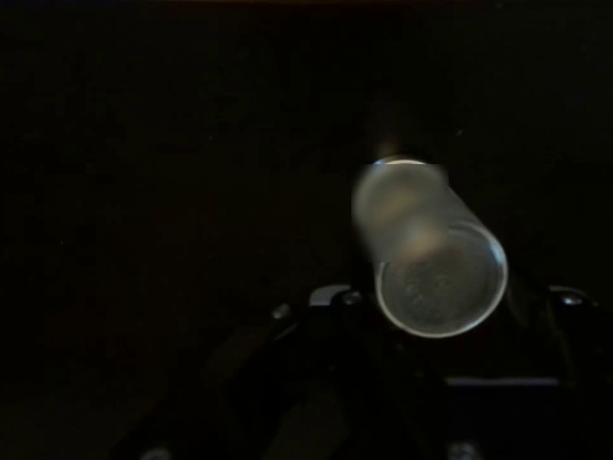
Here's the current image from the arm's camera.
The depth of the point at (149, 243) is 254 mm.
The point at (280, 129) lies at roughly 225 mm from the camera.
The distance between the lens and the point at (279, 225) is 248 mm.
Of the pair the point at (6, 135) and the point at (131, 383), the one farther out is the point at (131, 383).
